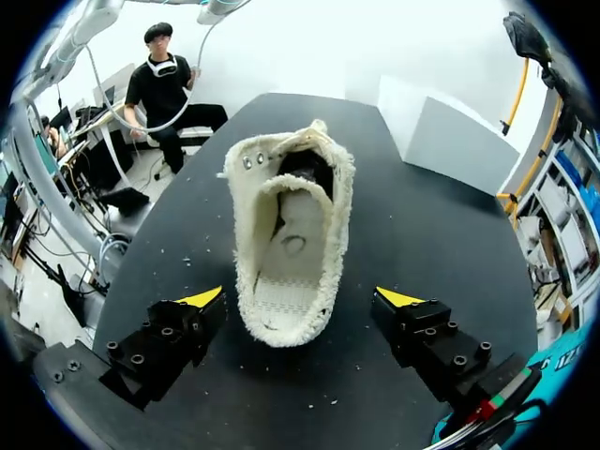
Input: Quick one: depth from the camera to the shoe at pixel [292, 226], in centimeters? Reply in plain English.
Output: The camera is separated from the shoe at pixel [292, 226] by 20.2 centimeters.
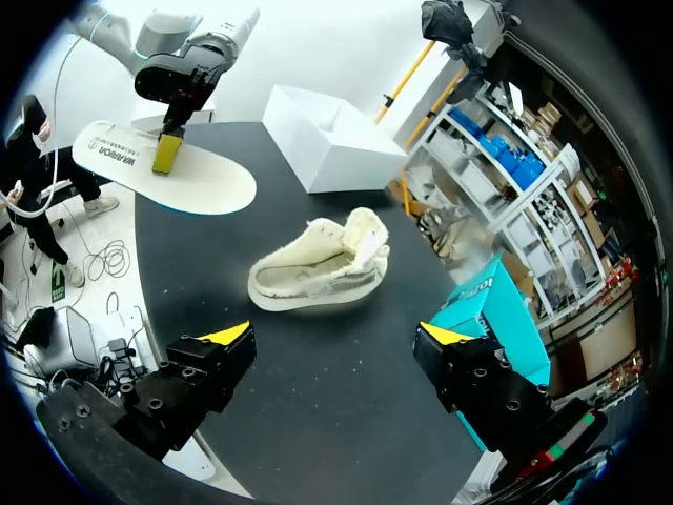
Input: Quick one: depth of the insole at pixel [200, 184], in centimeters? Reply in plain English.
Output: The camera is separated from the insole at pixel [200, 184] by 19.6 centimeters.
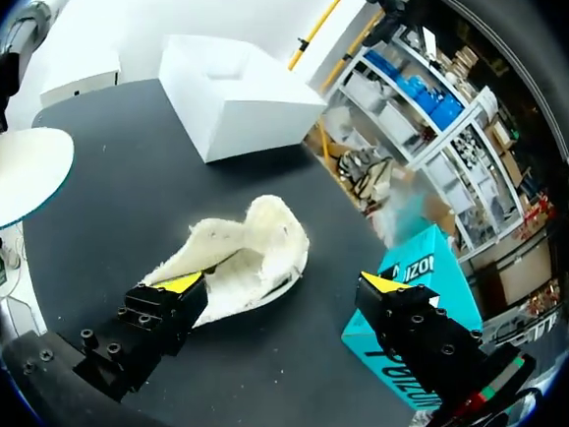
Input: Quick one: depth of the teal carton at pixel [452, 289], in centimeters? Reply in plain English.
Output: The camera is separated from the teal carton at pixel [452, 289] by 38.9 centimeters.
